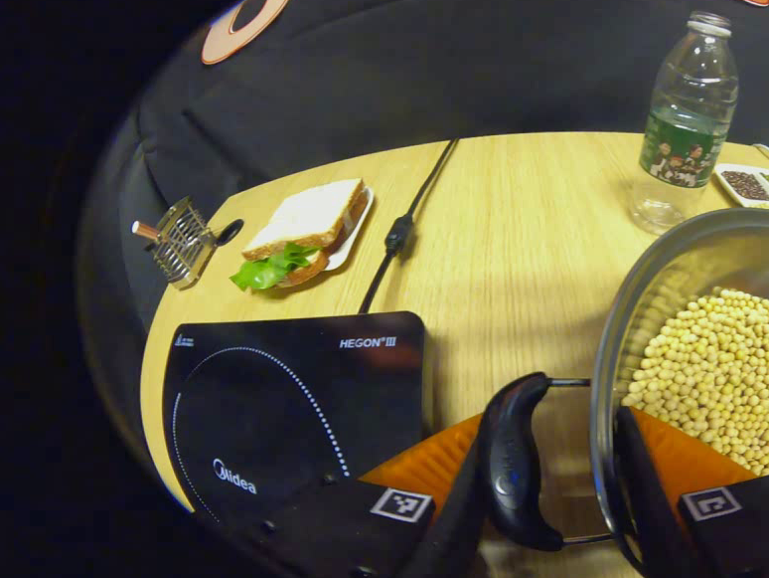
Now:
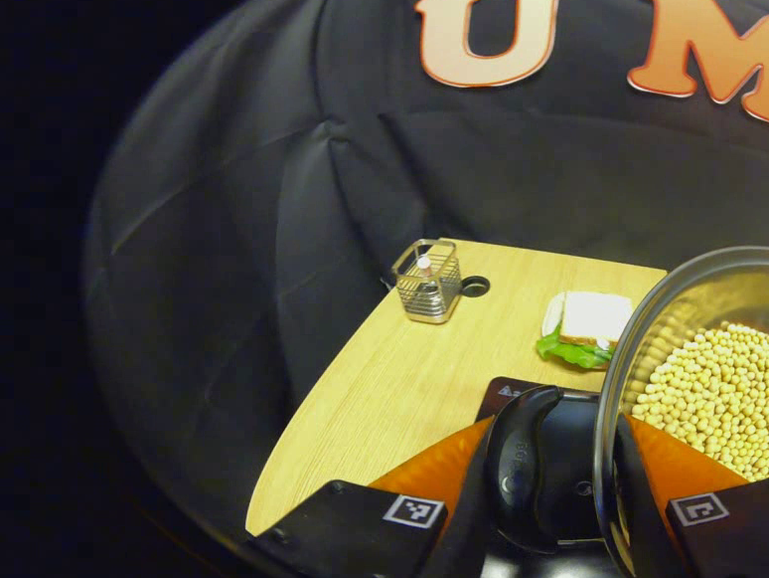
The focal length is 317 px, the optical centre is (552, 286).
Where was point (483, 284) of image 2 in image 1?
[240, 226]
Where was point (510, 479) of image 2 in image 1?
on the gripper
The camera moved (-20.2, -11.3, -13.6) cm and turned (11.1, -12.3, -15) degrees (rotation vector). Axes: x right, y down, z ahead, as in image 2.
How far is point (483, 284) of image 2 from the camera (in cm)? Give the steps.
In image 1: (240, 226)
Lens distortion: too large to triangulate
Estimated depth ≈ 49.2 cm
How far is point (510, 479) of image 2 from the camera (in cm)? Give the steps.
In image 1: it moves with the camera, so can't triangulate
Estimated depth ≈ 9.9 cm
